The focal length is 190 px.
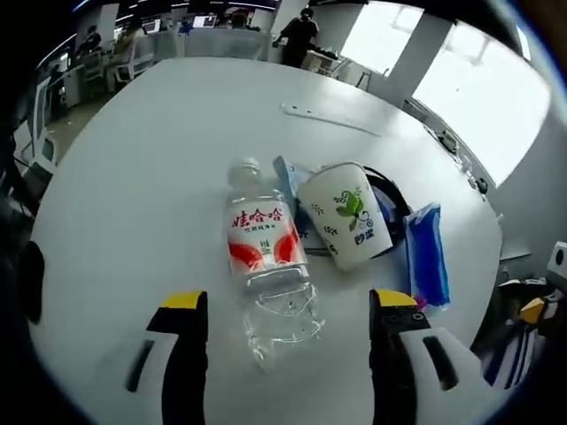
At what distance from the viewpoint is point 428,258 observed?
0.169 metres

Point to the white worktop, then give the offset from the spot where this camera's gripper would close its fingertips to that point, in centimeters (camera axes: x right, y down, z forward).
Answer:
[159, 159], offset (-16.2, -11.5, 6.7)

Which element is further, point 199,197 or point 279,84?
point 279,84

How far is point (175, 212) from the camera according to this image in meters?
0.162

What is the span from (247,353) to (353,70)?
415.3cm

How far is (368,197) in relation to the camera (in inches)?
5.76

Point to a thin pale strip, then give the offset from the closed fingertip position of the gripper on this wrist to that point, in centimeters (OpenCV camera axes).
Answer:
(330,119), offset (10.0, -26.5, 27.2)

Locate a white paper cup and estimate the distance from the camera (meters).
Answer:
[347, 223], 0.138 meters

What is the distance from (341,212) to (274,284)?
7.5cm

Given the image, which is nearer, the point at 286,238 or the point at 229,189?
the point at 286,238

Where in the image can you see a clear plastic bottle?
(266, 263)

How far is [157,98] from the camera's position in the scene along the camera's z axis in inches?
10.79

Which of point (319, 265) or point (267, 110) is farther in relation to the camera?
point (267, 110)

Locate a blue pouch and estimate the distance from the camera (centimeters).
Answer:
(427, 252), 17.1 centimeters

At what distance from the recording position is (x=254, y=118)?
302mm

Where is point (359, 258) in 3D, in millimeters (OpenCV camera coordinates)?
(54, 37, 134)

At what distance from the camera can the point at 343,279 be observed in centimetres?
17.4

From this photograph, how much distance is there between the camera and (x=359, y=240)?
0.435ft

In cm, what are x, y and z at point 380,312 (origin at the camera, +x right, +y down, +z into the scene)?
(4.1, 4.5, 6.7)

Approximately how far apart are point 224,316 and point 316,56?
368.9cm

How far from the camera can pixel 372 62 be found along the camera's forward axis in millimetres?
2392

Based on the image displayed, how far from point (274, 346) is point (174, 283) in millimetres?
96
